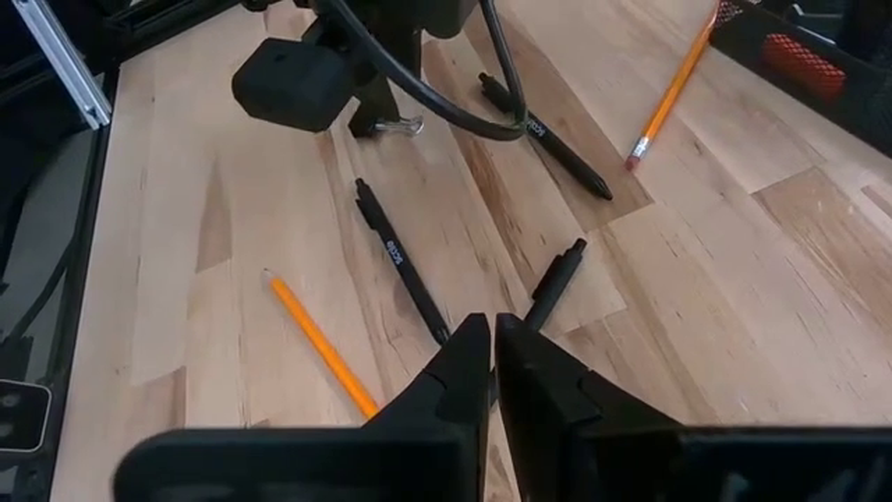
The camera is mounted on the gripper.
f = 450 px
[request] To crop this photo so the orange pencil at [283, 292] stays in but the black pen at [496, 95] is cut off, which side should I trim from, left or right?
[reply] right
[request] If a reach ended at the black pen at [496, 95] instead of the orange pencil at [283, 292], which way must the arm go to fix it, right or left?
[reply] left
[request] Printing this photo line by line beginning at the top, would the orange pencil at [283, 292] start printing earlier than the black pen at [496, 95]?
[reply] no
